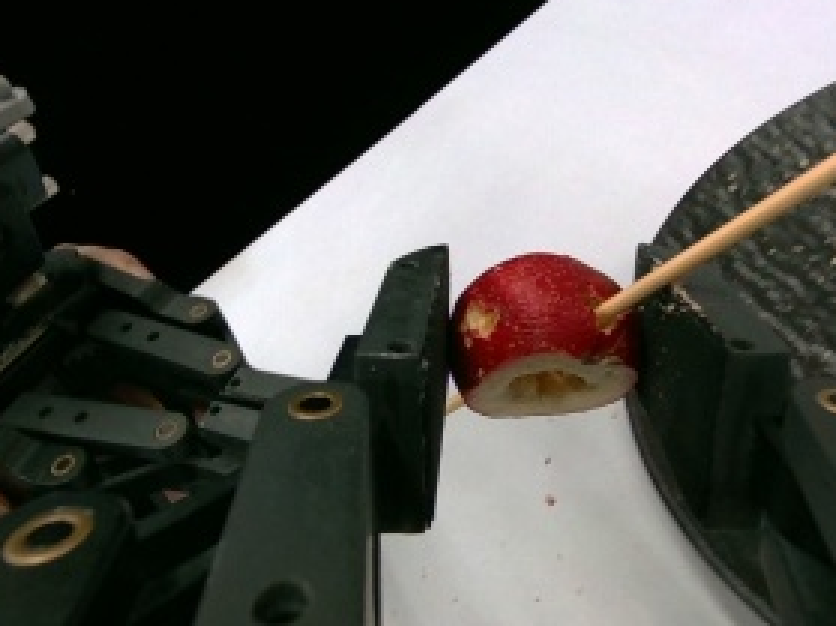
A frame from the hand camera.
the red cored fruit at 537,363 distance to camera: 0.088 m
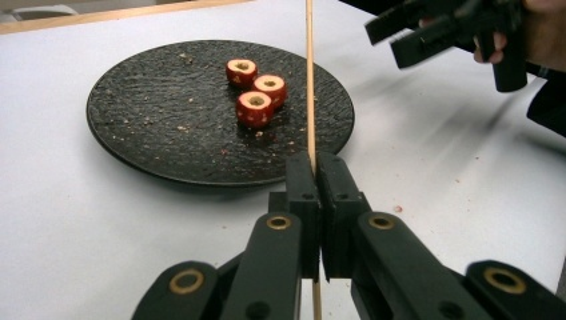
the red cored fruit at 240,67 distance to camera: 0.276 m
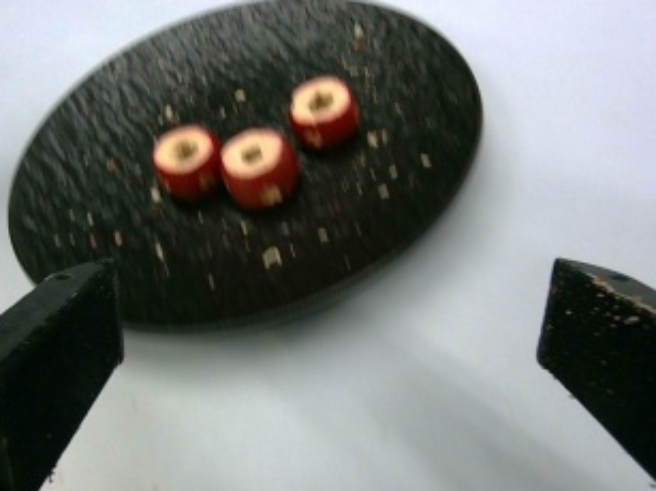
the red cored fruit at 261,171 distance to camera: 0.174 m
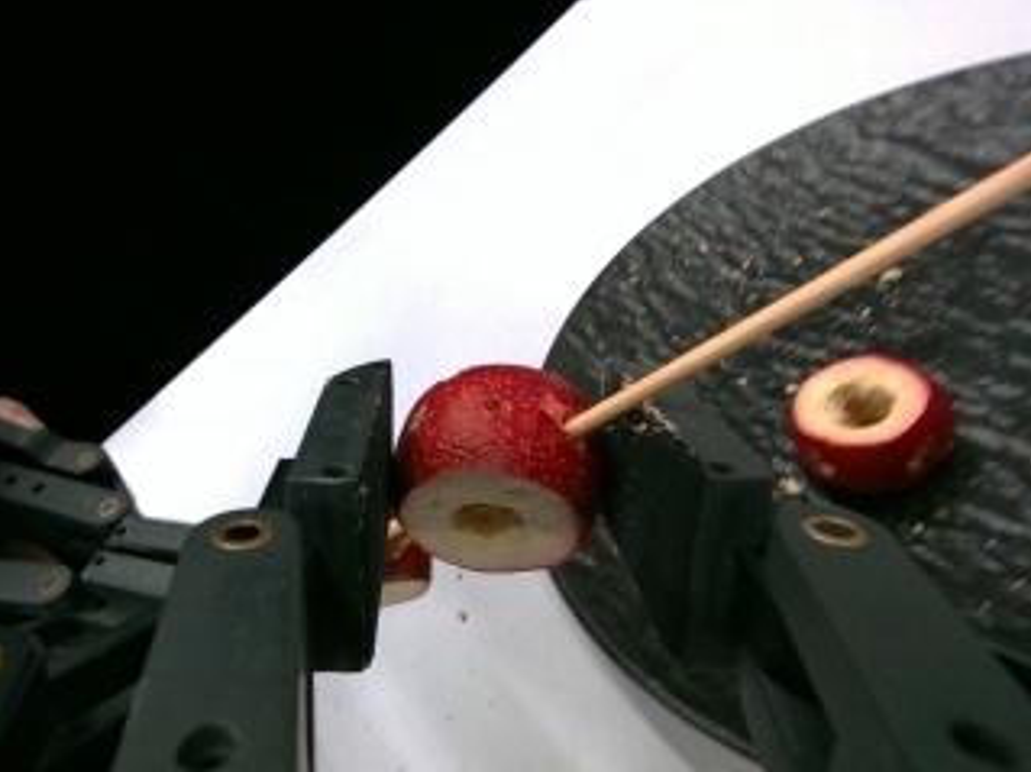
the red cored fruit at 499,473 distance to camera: 0.087 m
